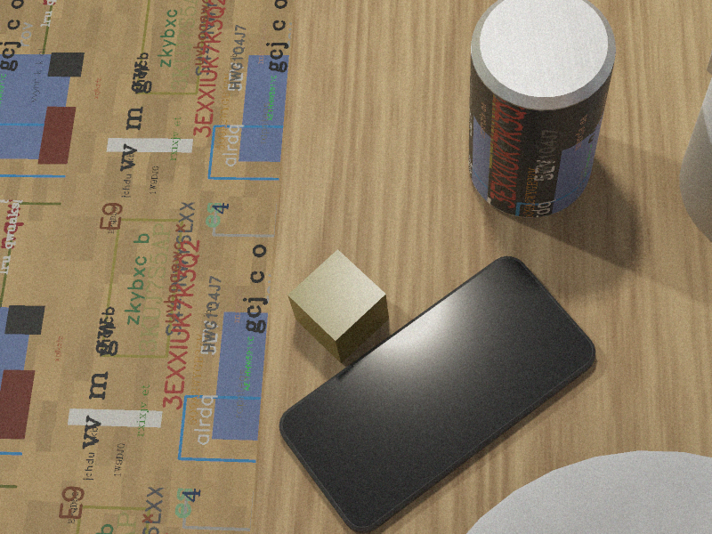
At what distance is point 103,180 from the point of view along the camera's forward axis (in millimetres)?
1433

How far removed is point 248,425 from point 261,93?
1.296ft

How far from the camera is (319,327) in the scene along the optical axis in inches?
24.84

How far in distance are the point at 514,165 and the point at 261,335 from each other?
752mm

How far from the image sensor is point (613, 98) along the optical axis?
705mm

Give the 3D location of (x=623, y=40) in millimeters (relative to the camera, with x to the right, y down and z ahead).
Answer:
(151, -128, 719)

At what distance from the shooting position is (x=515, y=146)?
60.8cm

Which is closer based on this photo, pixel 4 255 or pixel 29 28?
pixel 4 255

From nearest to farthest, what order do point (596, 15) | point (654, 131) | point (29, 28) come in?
1. point (596, 15)
2. point (654, 131)
3. point (29, 28)

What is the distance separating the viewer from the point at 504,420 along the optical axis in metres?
0.629

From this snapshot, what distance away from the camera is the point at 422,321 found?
2.141ft

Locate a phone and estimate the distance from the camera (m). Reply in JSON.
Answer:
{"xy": [435, 392], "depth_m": 0.637}

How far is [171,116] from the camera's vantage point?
145.9 centimetres

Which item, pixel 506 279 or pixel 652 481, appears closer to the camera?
pixel 652 481

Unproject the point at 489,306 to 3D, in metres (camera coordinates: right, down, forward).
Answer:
(0.068, 0.020, 0.653)

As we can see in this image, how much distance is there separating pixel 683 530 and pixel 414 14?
0.326 metres

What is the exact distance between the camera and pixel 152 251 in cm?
139.3

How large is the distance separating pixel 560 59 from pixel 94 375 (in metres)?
0.874
